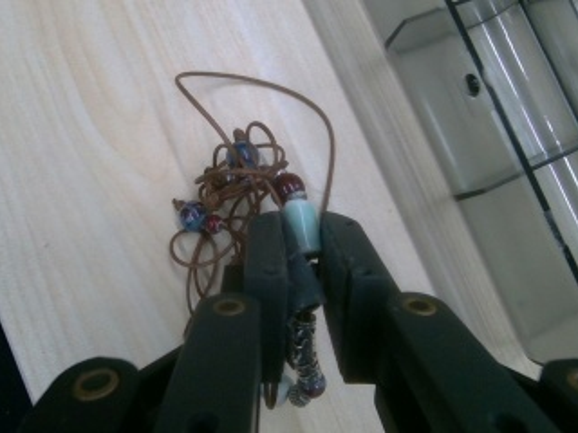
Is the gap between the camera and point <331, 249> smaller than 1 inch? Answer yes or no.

No.

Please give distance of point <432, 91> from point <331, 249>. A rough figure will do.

Around 4 inches.

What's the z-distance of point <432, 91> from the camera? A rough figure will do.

Around 6 inches.

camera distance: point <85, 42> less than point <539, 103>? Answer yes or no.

Yes.

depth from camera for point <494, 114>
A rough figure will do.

Around 6 inches.

